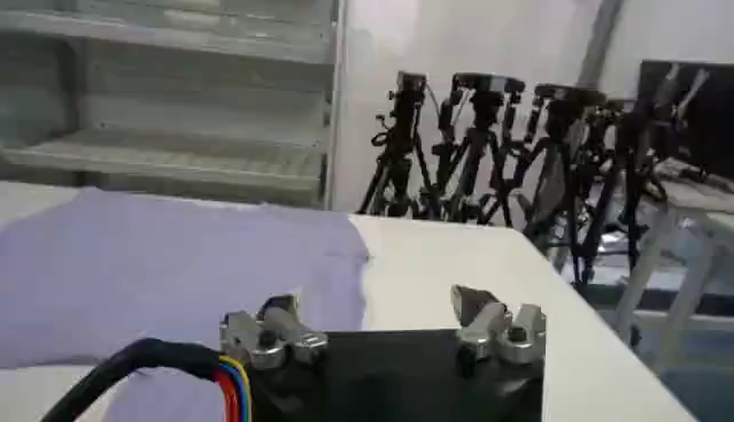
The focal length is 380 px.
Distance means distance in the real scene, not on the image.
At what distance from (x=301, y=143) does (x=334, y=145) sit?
130mm

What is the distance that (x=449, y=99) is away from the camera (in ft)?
3.973

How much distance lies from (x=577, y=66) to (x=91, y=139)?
1938 mm

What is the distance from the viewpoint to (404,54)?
154.1cm

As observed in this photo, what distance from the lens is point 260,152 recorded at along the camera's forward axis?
4.452 feet

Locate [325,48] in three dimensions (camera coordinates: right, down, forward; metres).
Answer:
(-0.111, -0.433, 1.025)

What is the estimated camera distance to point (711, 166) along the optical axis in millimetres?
1376

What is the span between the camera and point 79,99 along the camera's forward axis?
1.386 m

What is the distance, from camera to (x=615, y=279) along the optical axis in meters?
2.011

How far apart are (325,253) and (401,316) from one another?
18.3 cm

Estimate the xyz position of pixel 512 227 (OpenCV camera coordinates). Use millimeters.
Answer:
(543, 60, 1409)

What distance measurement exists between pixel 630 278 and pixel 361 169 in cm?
111.7

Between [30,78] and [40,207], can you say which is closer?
[40,207]

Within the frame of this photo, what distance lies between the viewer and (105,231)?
1.996ft

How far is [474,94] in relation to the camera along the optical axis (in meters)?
1.251

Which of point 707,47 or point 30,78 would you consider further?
point 707,47

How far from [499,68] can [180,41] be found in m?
1.243

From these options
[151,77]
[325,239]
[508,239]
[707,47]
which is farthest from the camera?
[707,47]

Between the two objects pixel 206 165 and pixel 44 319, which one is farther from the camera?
pixel 206 165

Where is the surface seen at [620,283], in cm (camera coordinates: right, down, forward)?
(137.4, 39.1, 202.0)

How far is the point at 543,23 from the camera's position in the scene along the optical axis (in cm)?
158.2

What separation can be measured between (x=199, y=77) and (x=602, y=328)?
1.428m

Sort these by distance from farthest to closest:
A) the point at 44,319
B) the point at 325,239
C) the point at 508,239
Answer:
1. the point at 508,239
2. the point at 325,239
3. the point at 44,319
